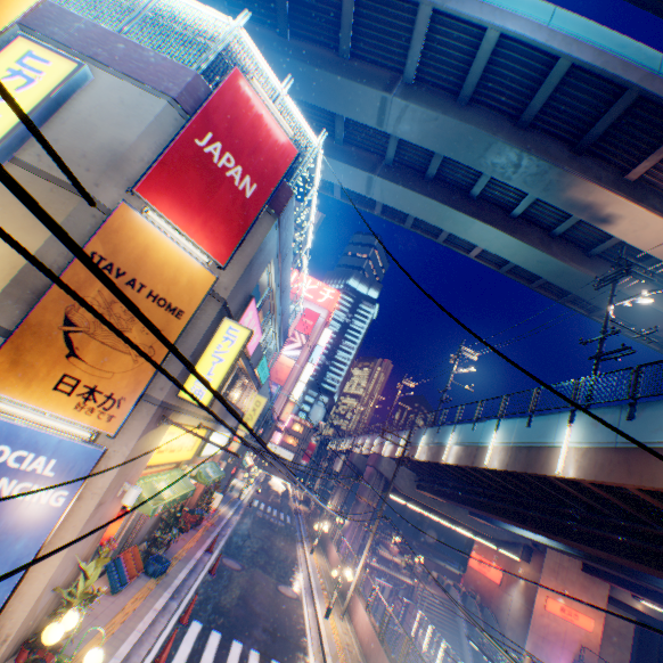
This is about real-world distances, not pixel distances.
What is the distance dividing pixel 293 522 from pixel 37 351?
117 feet

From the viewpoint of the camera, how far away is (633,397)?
11283mm

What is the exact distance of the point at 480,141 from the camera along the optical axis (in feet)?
59.3

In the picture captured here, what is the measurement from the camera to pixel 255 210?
32.8 ft

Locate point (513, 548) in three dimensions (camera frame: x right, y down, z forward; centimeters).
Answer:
(1738, 2075, 3490)

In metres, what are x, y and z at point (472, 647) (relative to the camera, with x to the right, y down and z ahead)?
(12.43, 27.94, 32.34)

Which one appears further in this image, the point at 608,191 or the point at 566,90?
the point at 608,191

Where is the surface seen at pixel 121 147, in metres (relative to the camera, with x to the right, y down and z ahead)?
(-4.51, -3.95, 7.82)

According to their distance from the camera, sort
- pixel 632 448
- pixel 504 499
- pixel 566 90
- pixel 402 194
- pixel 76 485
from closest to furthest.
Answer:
pixel 76 485 → pixel 632 448 → pixel 566 90 → pixel 504 499 → pixel 402 194

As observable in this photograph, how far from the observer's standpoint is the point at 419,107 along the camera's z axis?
1792cm

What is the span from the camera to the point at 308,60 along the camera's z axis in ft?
61.5

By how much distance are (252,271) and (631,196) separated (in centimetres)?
1884

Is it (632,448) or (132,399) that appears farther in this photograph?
(632,448)

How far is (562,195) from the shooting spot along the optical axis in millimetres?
18643

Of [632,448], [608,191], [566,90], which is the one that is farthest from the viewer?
[608,191]

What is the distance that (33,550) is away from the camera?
723 cm

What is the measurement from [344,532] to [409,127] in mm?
32980

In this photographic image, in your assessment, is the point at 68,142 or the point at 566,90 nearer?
the point at 68,142

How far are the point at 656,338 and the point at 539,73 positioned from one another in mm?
22056

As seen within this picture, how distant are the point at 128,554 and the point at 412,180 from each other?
23.7 meters

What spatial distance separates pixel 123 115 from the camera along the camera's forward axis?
8063 mm

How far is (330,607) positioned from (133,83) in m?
21.5

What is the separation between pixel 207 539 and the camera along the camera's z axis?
19984mm
